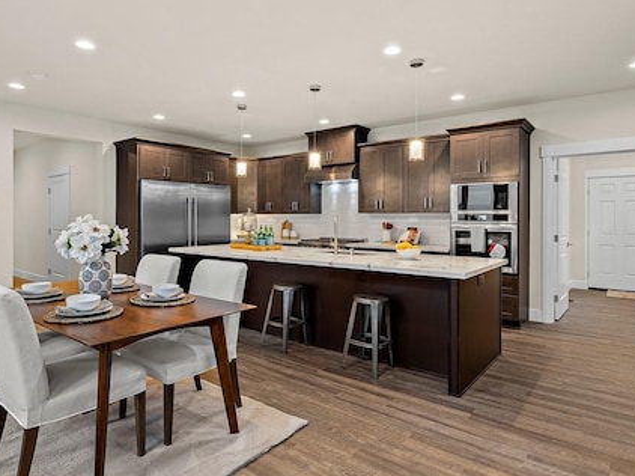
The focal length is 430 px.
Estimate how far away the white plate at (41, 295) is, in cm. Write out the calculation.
Opposite edges: (19, 294), (63, 292)
True size ≈ 27.4 cm
Size in the image = √((63 − 19)² + (294 − 292)²) = 44 px
Distance = focal length × true size ÷ size in the image = 430 × 27.4 ÷ 44 = 267.8 cm
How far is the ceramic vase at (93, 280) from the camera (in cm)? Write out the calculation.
Opposite edges: (103, 257), (103, 297)
True size ≈ 25.2 cm
Size in the image = 297 − 257 = 40 px
Distance = focal length × true size ÷ size in the image = 430 × 25.2 ÷ 40 = 270.9 cm
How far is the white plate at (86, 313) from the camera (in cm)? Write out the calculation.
Opposite edges: (55, 314), (113, 304)
True size ≈ 30.8 cm
Size in the image = √((113 − 55)² + (314 − 304)²) = 59 px
Distance = focal length × true size ÷ size in the image = 430 × 30.8 ÷ 59 = 224.5 cm
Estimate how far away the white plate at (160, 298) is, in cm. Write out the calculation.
Opposite edges: (140, 297), (185, 297)
True size ≈ 27.4 cm
Size in the image = 185 − 140 = 45 px
Distance = focal length × true size ÷ size in the image = 430 × 27.4 ÷ 45 = 261.8 cm
